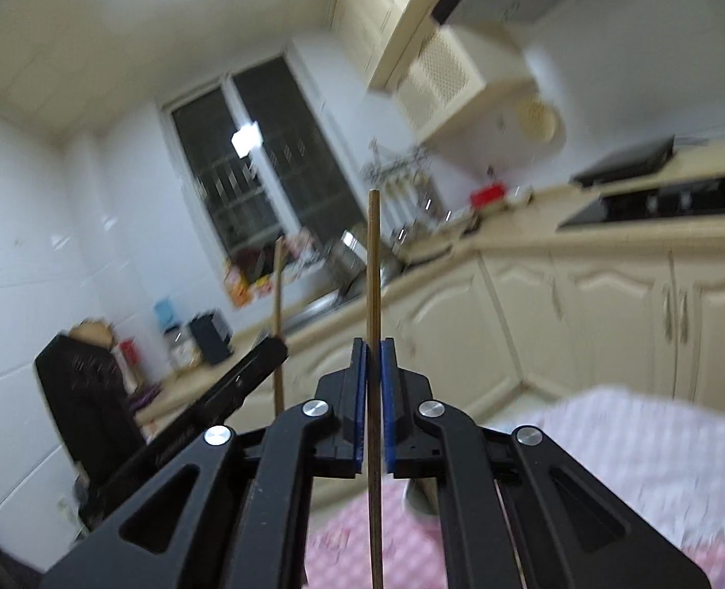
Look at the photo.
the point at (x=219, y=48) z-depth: 1.3 meters.
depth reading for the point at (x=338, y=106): 1.6 meters.
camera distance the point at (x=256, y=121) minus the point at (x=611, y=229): 1.0 meters.
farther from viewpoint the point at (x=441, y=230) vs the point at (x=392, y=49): The point at (x=441, y=230).
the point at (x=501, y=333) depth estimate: 1.3 meters.
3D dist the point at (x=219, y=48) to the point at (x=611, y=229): 2.1 meters.
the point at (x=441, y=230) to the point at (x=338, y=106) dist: 0.9 meters.
